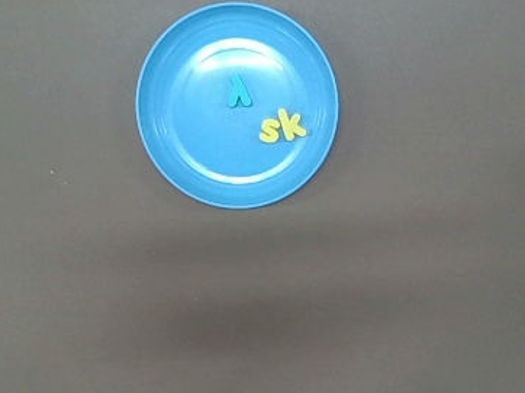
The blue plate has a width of 19.6 centimeters.
